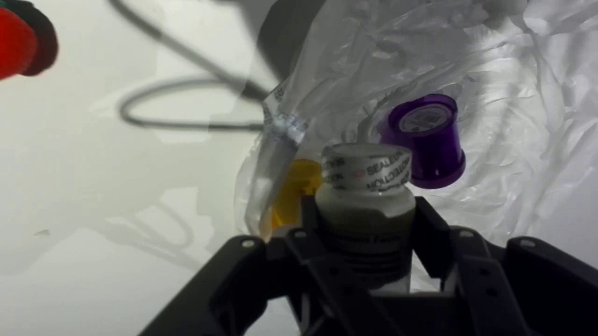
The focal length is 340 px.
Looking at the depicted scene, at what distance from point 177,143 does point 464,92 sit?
21.1cm

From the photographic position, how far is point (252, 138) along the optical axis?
0.866ft

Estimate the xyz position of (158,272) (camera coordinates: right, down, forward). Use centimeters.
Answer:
(-14.0, 10.2, 33.9)

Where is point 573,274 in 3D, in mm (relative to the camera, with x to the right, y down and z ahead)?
(81, 31, 101)

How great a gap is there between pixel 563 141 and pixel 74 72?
1.167 feet

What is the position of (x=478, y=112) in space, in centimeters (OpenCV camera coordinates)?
(13.1, -4.2, 25.2)

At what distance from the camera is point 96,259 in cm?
31.7

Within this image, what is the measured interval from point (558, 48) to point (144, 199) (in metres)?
0.322

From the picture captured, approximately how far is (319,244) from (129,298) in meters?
0.319

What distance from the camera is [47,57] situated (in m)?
0.213

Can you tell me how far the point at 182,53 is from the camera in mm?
222

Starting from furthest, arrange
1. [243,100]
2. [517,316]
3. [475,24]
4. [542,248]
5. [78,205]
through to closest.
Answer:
[78,205], [243,100], [475,24], [542,248], [517,316]

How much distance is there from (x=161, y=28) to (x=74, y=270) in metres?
0.247

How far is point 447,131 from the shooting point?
18.8 cm

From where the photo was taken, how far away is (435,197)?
11.31 inches

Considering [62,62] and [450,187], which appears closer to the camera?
[62,62]

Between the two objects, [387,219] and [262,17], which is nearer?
[387,219]

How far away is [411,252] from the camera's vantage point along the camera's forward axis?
150 mm

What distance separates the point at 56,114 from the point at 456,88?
0.274 meters

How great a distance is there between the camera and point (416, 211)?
0.501 ft

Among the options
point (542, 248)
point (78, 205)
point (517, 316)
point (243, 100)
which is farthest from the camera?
point (78, 205)

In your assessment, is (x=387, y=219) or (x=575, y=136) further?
(x=575, y=136)

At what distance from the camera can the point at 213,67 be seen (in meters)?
0.230
